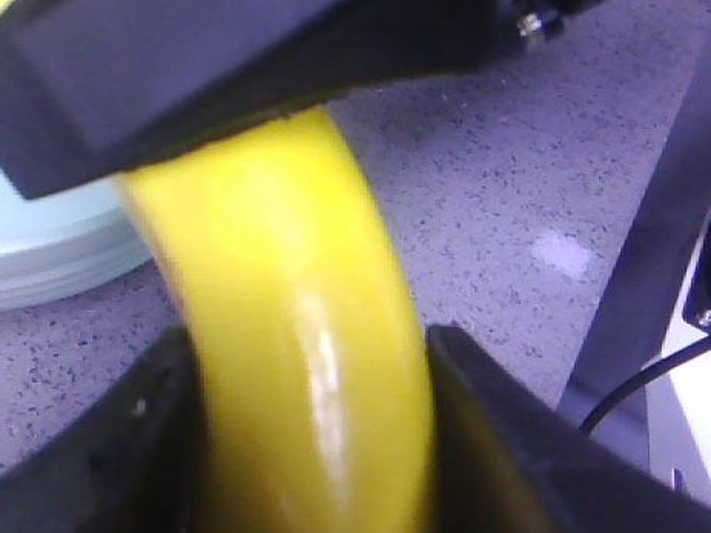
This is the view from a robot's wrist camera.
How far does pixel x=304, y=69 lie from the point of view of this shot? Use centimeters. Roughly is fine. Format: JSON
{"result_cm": 9}
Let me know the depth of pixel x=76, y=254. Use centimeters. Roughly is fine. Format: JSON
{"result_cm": 18}
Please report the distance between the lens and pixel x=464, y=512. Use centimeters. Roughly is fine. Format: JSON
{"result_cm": 10}
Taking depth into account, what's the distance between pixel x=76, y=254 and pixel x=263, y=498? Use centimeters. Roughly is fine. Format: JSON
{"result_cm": 11}
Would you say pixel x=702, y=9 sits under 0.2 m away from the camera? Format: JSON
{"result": false}
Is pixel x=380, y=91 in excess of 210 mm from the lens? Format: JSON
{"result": true}
